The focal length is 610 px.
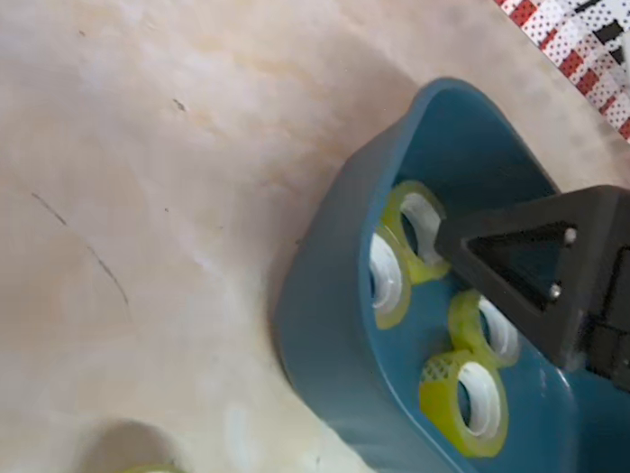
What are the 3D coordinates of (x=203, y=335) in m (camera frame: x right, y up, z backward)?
(-0.043, -0.035, -0.231)

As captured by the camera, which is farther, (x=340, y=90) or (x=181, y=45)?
(x=340, y=90)

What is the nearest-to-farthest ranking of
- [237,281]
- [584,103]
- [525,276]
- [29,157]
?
[29,157], [237,281], [525,276], [584,103]

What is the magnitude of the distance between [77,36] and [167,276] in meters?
0.093

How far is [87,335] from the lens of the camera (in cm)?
20.1

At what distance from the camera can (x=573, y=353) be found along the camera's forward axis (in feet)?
0.776

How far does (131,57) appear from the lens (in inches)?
9.57

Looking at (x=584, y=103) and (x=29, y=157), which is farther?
(x=584, y=103)

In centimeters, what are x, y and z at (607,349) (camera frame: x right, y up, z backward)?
(10.7, -3.9, -23.1)

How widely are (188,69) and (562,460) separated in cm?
30.1

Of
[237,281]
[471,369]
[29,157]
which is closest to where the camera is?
[29,157]

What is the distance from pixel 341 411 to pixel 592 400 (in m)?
0.224

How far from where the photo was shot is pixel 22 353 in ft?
0.607

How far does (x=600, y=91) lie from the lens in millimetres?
631

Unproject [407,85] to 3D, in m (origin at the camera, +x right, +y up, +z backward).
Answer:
(0.057, 0.089, -0.381)

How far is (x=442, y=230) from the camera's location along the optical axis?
0.947 feet

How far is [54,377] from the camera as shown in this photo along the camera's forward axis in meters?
0.190

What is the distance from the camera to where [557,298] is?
247mm

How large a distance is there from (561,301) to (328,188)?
0.387 feet

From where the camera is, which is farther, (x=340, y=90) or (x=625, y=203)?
(x=340, y=90)

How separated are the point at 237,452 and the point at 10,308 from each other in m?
0.096

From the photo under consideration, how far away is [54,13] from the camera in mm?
224

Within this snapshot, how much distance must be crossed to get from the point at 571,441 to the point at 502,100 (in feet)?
0.751
